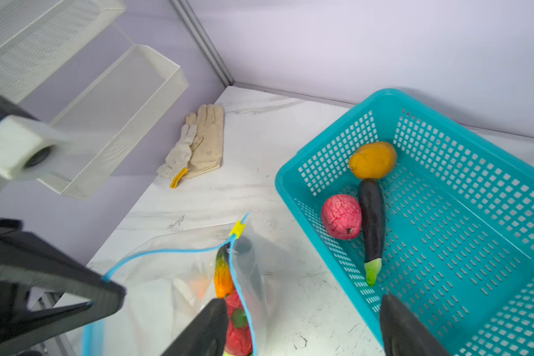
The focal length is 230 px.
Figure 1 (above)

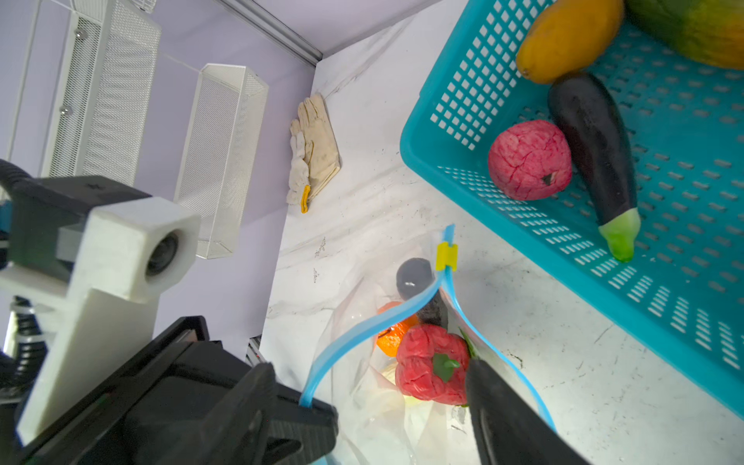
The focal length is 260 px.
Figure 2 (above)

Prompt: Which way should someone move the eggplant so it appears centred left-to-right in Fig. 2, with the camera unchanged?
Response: Left

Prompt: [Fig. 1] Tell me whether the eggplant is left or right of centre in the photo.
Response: Right

